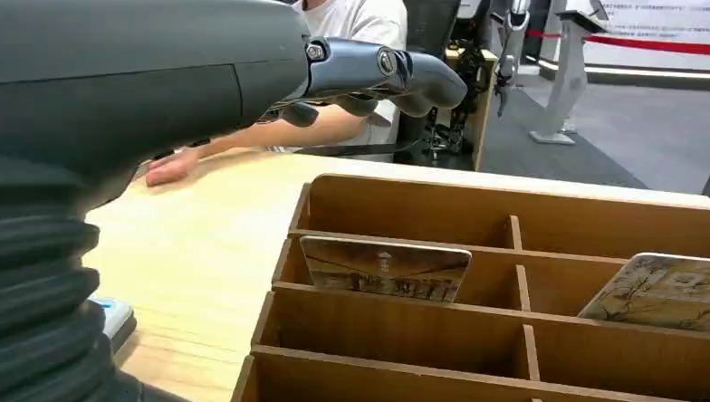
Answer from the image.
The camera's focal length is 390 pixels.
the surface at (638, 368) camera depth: 0.131 metres
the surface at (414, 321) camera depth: 0.138 metres
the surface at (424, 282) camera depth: 0.126 metres
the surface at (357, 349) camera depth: 0.151 metres
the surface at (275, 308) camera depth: 0.144 metres
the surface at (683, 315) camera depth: 0.121 metres
